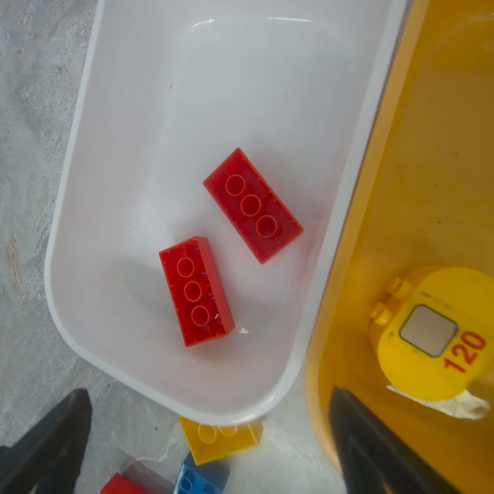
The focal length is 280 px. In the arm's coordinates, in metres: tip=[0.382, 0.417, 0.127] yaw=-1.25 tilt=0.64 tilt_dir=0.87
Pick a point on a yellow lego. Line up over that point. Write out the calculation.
Yellow lego: at (215, 443)
Where the gripper would land: (261, 335)
Error right in the picture ≈ -0.029 m
Error up in the picture ≈ -0.064 m
Picture right, in the arm's axes = (cos(yaw), sin(yaw)) = (cos(-1.25), sin(-1.25)) = (0.315, -0.949)
Picture up, in the arm's axes = (-sin(yaw), cos(yaw)) = (0.949, 0.315)
Move = error right × picture right + error up × picture up = -0.029 × (0.315, -0.949) + (-0.064) × (0.949, 0.315) = (-0.070, 0.007) m
New position = tip + move = (0.382, 0.417) + (-0.070, 0.007) = (0.312, 0.424) m
Distance to move = √((-0.070)² + 0.007²) = 0.070 m
Already lined up (within 0.02 m)? 0.070 ≥ 0.02, so no
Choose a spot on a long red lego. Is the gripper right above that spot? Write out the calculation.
Long red lego: at (188, 259)
Where the gripper would land: (261, 335)
Error right in the picture ≈ -0.046 m
Error up in the picture ≈ 0.049 m
Picture right, in the arm's axes = (cos(yaw), sin(yaw)) = (cos(-1.25), sin(-1.25)) = (0.315, -0.949)
Picture up, in the arm's axes = (-sin(yaw), cos(yaw)) = (0.949, 0.315)
Move = error right × picture right + error up × picture up = -0.046 × (0.315, -0.949) + 0.049 × (0.949, 0.315) = (0.032, 0.059) m
New position = tip + move = (0.382, 0.417) + (0.032, 0.059) = (0.414, 0.476) m
Distance to move = √(0.032² + 0.059²) = 0.067 m
Lined up (within 0.02 m)? 0.067 ≥ 0.02, so no
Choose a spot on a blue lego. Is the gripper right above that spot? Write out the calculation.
Blue lego: at (204, 479)
Where the gripper would land: (261, 335)
Error right in the picture ≈ -0.038 m
Error up in the picture ≈ -0.090 m
Picture right, in the arm's axes = (cos(yaw), sin(yaw)) = (cos(-1.25), sin(-1.25)) = (0.315, -0.949)
Picture up, in the arm's axes = (-sin(yaw), cos(yaw)) = (0.949, 0.315)
Move = error right × picture right + error up × picture up = -0.038 × (0.315, -0.949) + (-0.090) × (0.949, 0.315) = (-0.097, 0.008) m
New position = tip + move = (0.382, 0.417) + (-0.097, 0.008) = (0.285, 0.425) m
Distance to move = √((-0.097)² + 0.008²) = 0.097 m
Lined up (within 0.02 m)? 0.097 ≥ 0.02, so no
